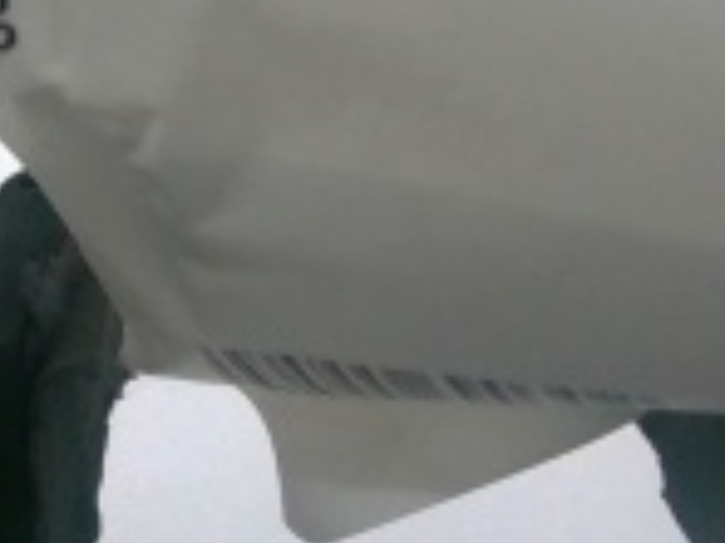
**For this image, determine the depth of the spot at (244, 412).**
About 23.9 centimetres.

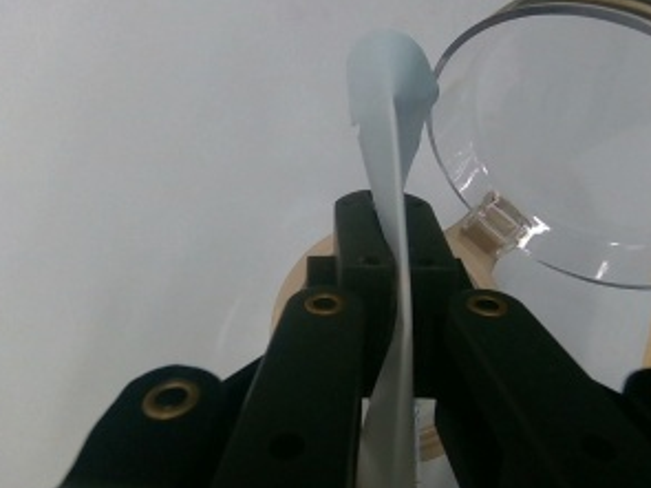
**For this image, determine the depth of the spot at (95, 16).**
About 29.2 centimetres.

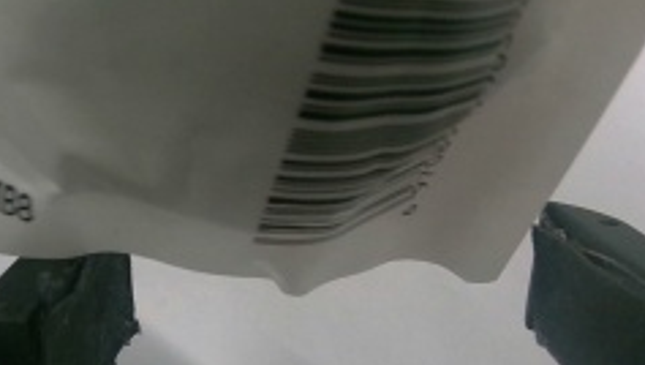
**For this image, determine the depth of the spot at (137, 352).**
About 13.7 centimetres.

